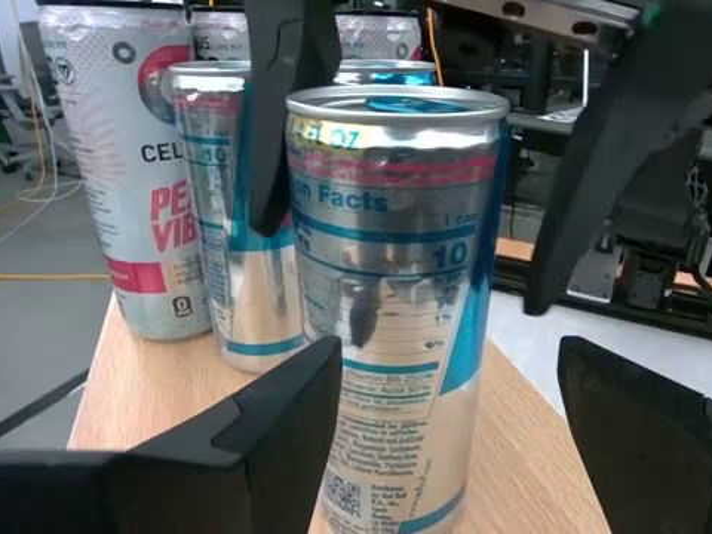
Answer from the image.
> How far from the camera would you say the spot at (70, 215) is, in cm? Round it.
322 centimeters.
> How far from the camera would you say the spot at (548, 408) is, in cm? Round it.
21 centimeters.
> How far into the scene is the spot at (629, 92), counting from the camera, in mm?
101 millimeters.
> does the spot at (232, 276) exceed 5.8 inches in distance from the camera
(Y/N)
Y.
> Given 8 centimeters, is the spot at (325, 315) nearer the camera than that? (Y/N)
N.
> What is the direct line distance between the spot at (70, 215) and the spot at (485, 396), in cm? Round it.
355 centimeters.
